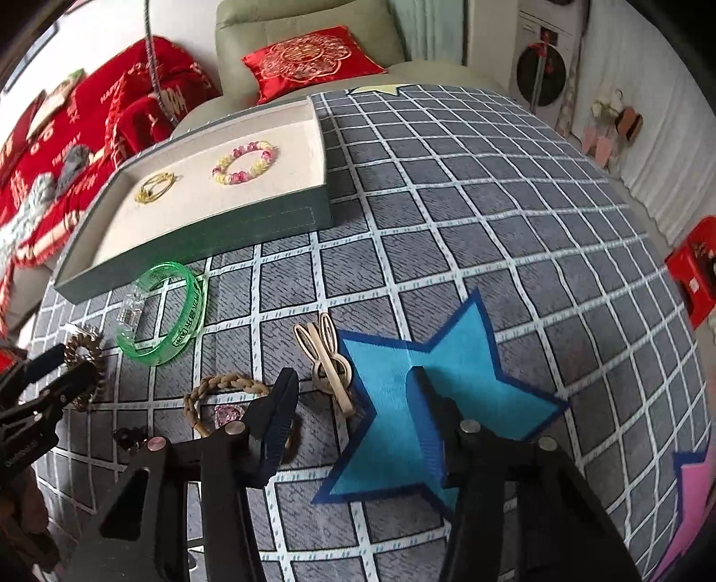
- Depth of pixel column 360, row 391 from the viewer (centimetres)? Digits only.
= 12.6
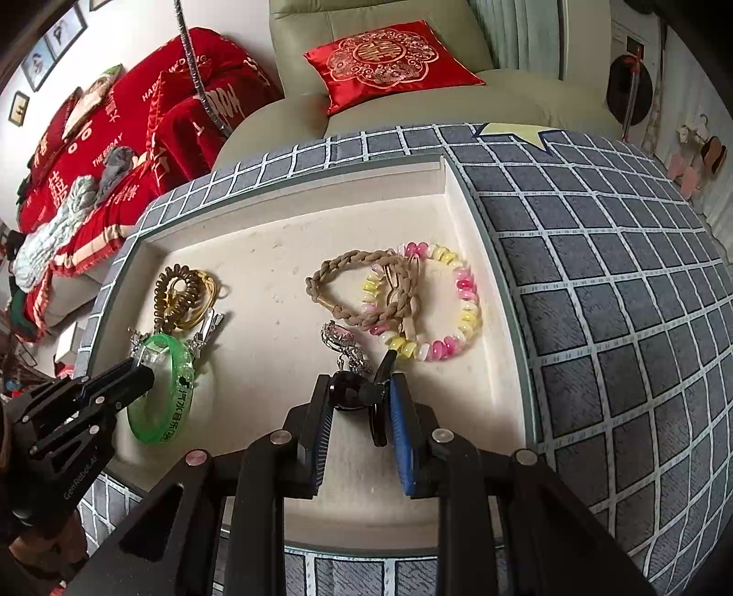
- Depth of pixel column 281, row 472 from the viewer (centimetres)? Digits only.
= 6.7
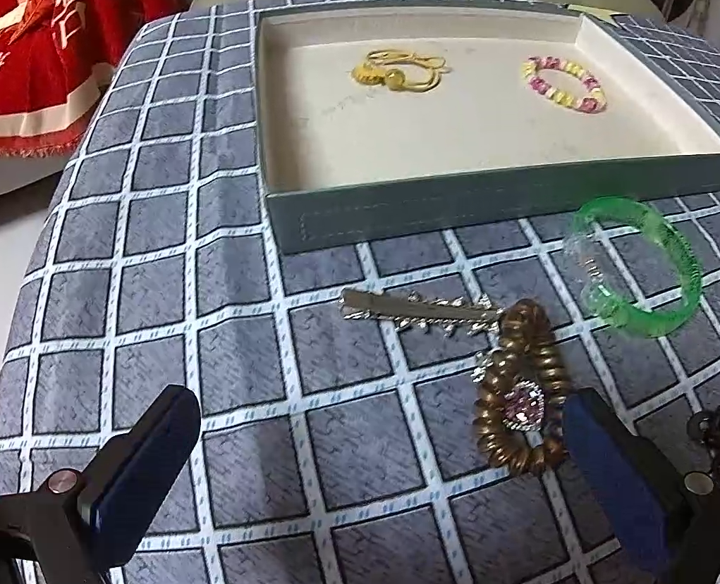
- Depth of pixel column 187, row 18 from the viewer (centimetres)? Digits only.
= 34.4
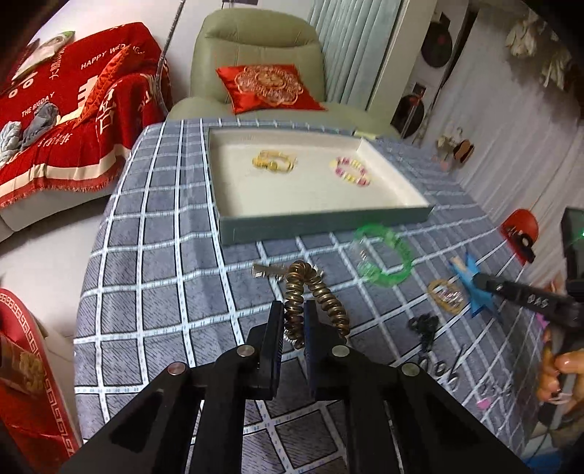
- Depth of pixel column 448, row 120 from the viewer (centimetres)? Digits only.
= 168.0
